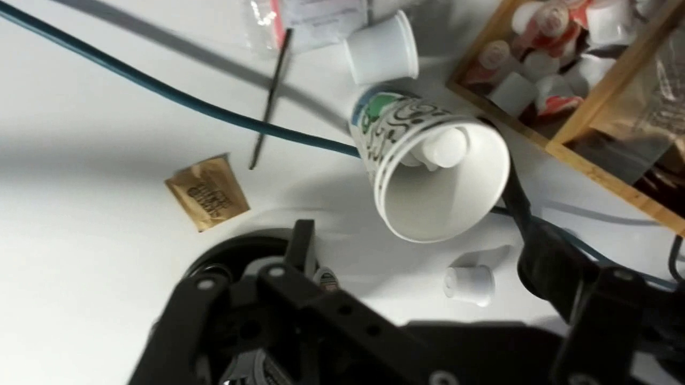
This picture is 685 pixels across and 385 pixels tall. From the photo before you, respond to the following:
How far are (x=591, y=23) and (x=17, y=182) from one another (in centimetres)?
44.7

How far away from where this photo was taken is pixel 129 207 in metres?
0.324

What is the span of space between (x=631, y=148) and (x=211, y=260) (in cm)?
31.6

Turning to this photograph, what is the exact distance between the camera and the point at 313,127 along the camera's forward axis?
332 mm

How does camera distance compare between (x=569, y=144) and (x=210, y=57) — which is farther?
(x=210, y=57)

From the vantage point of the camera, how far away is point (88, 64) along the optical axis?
0.261 metres

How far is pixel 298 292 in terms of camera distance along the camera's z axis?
104mm

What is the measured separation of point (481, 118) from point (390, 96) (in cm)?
12.6

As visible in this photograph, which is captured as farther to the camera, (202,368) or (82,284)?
(82,284)

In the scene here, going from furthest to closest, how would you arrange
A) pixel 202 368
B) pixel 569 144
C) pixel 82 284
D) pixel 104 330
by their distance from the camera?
pixel 104 330
pixel 82 284
pixel 569 144
pixel 202 368

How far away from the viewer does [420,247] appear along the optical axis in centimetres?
45.0

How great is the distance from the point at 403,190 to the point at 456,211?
4.0 cm

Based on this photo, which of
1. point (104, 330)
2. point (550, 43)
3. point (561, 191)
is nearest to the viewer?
point (550, 43)

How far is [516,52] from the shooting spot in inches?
12.30

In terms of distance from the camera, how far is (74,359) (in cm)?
40.0

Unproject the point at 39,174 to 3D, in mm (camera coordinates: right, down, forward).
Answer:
(-226, -15, 290)

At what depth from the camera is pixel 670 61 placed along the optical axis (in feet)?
0.691

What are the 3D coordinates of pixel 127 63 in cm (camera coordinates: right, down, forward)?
(-14.8, -8.9, 26.7)

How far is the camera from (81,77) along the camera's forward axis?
0.264 meters

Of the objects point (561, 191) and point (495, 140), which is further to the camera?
point (561, 191)

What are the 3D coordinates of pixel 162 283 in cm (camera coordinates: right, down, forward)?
(-17.6, 8.6, 37.7)

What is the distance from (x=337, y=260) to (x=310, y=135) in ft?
0.541

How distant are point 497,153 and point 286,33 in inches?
6.59
